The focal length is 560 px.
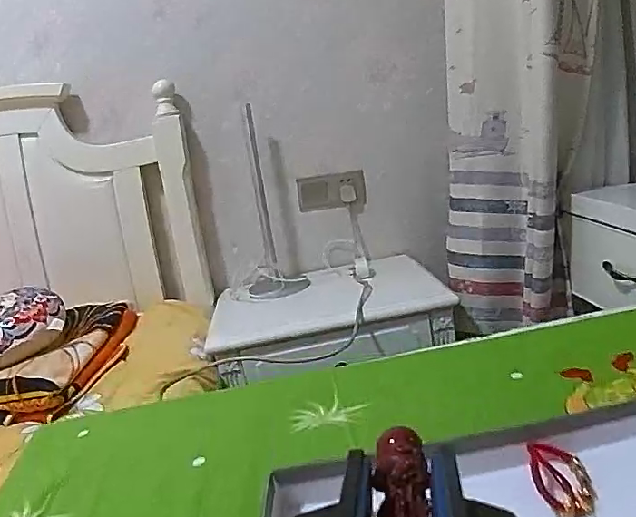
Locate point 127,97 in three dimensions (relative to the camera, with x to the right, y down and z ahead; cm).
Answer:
(-49.4, -41.8, 134.3)

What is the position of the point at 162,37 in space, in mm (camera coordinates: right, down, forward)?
(-405, -564, 1315)

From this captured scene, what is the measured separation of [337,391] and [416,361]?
83 millimetres

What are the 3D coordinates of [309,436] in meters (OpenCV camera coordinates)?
(-0.008, 0.135, 0.413)

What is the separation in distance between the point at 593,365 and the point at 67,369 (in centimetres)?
93.5

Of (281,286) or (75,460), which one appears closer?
(75,460)

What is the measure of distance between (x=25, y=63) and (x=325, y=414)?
1338mm

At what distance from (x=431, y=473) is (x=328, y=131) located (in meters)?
1.354

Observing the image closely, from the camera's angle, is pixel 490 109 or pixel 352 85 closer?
pixel 490 109

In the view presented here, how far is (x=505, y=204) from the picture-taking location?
1119 mm

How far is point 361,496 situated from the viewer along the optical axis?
9.7 centimetres

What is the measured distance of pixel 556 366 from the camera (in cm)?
44.5

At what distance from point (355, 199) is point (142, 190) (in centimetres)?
54.6

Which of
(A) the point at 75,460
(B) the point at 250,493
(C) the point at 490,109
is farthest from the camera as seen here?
(C) the point at 490,109

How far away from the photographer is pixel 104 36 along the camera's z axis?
1301 millimetres

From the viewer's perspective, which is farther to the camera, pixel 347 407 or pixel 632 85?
pixel 632 85

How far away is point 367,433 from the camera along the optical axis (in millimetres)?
404

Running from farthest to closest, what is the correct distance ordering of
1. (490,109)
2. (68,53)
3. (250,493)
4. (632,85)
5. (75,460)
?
(68,53), (490,109), (632,85), (75,460), (250,493)

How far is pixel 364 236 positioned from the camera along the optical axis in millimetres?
1476

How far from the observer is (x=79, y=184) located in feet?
4.409

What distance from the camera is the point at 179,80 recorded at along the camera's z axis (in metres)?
1.344

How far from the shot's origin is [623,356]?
1.428 feet

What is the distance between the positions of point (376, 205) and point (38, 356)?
90.6 centimetres
